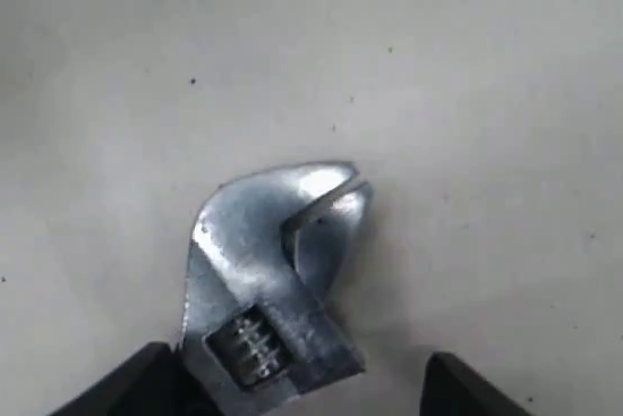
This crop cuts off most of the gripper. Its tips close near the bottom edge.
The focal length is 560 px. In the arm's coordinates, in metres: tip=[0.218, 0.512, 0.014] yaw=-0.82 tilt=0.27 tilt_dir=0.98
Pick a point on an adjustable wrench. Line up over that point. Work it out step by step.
Adjustable wrench: at (266, 295)
Where the gripper would land: (293, 406)
Gap right in the picture ~ -0.006 m
Gap up in the picture ~ 0.025 m
Picture right, in the arm's axes = (cos(yaw), sin(yaw)) = (cos(-0.82), sin(-0.82)) = (0.682, -0.731)
Picture up, in the arm's axes = (-sin(yaw), cos(yaw)) = (0.731, 0.682)
Move = gap right * picture right + gap up * picture up = -0.006 * (0.682, -0.731) + 0.025 * (0.731, 0.682) = (0.014, 0.021) m
Target = tip + move = (0.218, 0.512) + (0.014, 0.021) = (0.232, 0.533) m
Distance to move = sqrt(0.014**2 + 0.021**2) = 0.025 m
Lined up before moving (within 0.02 m)? 0.025 >= 0.02, so no
